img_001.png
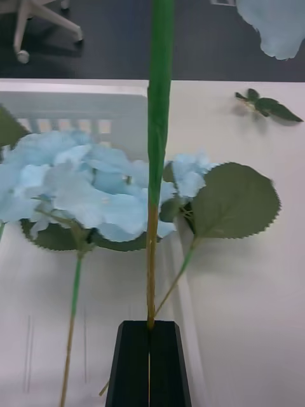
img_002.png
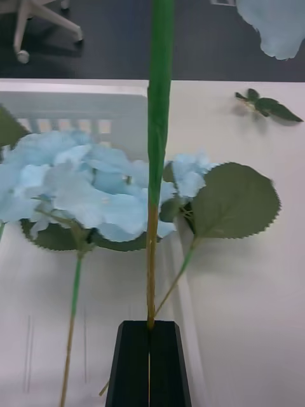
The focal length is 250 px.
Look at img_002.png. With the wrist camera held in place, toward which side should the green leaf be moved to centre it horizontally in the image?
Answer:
Left.
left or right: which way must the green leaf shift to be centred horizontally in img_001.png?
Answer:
Left.
